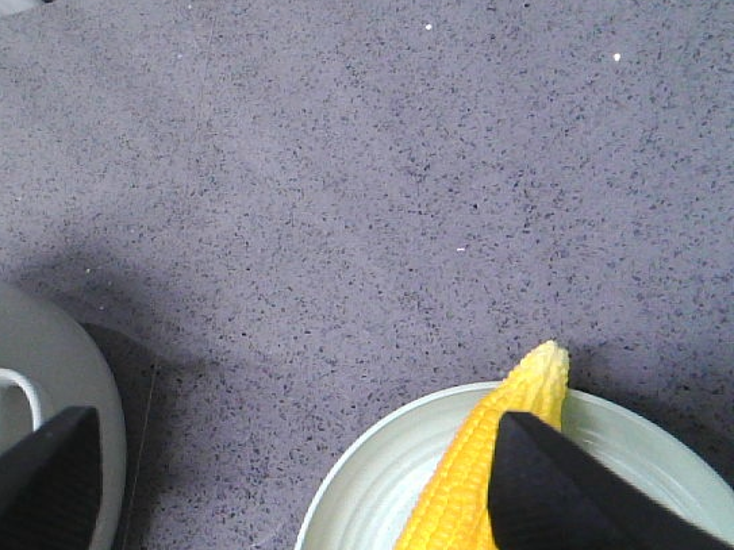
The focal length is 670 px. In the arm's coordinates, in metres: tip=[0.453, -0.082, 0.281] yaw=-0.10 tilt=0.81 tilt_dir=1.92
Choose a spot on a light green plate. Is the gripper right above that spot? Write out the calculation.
Light green plate: pixel (362, 504)
Where the gripper would land: (470, 503)
Error right in the picture ≈ -0.057 m
Error up in the picture ≈ 0.000 m
Picture right, in the arm's axes = (cos(yaw), sin(yaw)) = (cos(-0.10), sin(-0.10)) = (0.995, -0.100)
Picture up, in the arm's axes = (-sin(yaw), cos(yaw)) = (0.100, 0.995)
Move = error right · picture right + error up · picture up = -0.057 · (0.995, -0.100) + 0.000 · (0.100, 0.995) = (-0.057, 0.006) m
Goal = tip + move = (0.453, -0.082) + (-0.057, 0.006) = (0.396, -0.076) m
Distance to move = √((-0.057)² + 0.006²) = 0.057 m
Lined up (within 0.02 m)? 0.057 ≥ 0.02, so no
